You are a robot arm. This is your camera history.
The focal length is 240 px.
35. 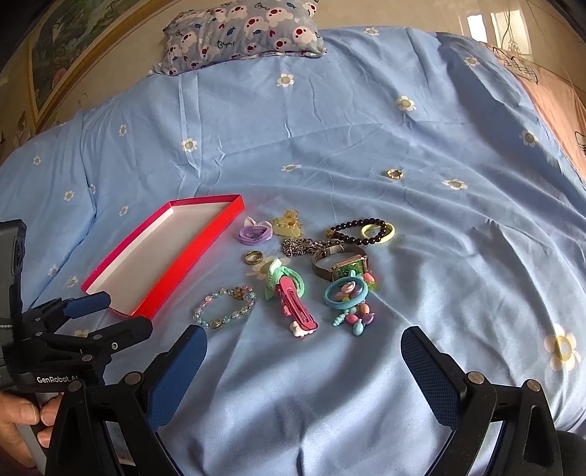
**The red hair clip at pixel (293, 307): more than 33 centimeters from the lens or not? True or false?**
false

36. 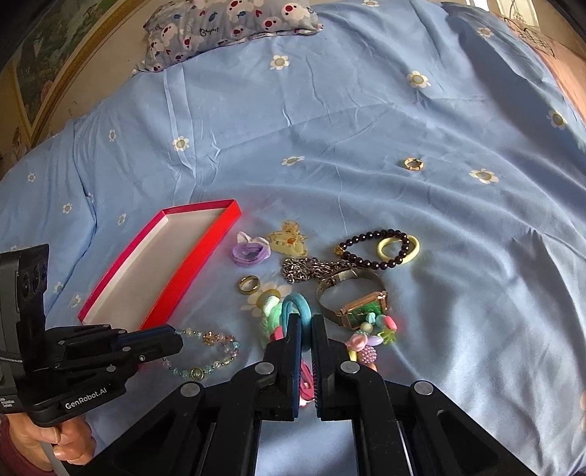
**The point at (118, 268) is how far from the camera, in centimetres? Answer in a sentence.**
Along the camera's viewing axis, the point at (118, 268) is 36.2 centimeters out.

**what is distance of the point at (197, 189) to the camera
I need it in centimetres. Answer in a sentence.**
Looking through the camera, the point at (197, 189) is about 53.8 centimeters away.

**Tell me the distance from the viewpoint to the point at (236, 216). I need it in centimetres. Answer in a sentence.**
Seen from the camera, the point at (236, 216) lies at a depth of 37.0 centimeters.

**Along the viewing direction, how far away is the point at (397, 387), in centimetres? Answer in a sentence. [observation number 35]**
The depth of the point at (397, 387) is 12.4 centimeters.

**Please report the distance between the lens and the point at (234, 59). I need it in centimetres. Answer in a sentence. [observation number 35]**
In camera coordinates, the point at (234, 59) has a depth of 57.5 centimeters.

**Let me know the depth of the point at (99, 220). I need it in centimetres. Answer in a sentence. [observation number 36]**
Looking through the camera, the point at (99, 220) is about 71.2 centimeters away.

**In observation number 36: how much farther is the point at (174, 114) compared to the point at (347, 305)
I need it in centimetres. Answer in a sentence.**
From the viewpoint, the point at (174, 114) is farther than the point at (347, 305) by approximately 37.6 centimeters.

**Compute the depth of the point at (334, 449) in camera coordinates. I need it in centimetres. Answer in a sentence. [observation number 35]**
The camera sees the point at (334, 449) at a depth of 10.5 centimeters.

